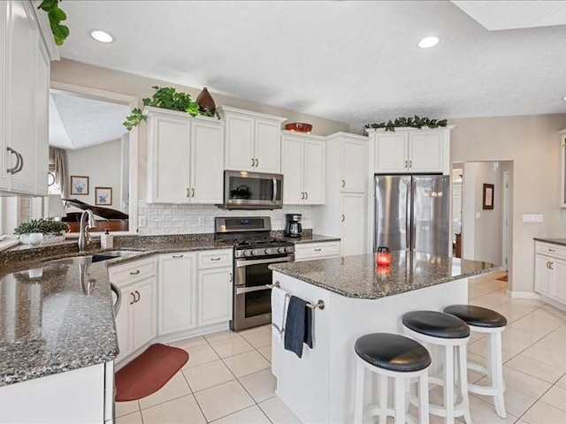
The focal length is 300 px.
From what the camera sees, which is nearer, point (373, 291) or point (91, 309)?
point (91, 309)

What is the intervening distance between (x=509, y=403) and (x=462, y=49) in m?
2.80

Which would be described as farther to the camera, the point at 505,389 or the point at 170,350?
the point at 170,350

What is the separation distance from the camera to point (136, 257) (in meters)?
2.56

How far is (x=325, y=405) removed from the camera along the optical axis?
5.64 ft

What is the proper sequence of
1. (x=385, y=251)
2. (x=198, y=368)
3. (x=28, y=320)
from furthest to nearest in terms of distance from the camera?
(x=198, y=368)
(x=385, y=251)
(x=28, y=320)

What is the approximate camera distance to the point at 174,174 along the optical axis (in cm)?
321

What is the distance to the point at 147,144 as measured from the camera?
3236 mm

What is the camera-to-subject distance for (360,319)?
1.79m

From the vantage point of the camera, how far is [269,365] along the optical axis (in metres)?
2.59

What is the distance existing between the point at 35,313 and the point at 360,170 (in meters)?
3.97

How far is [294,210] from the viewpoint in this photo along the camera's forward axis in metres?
4.40

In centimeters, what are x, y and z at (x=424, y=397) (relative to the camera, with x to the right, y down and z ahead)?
(74, 98, 158)

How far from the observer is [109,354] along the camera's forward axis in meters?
0.79

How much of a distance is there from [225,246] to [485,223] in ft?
18.4

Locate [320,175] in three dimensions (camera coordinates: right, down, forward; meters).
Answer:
(0.54, -0.53, 4.32)

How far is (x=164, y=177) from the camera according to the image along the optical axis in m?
3.16

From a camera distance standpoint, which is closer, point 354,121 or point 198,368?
point 198,368

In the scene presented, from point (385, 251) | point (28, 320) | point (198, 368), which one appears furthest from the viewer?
point (198, 368)

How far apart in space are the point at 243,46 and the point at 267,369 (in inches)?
109

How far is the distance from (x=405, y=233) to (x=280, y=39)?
3.01 m

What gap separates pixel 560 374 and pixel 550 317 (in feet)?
5.35

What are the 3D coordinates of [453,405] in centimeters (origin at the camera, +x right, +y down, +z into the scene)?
(98, 111, 174)
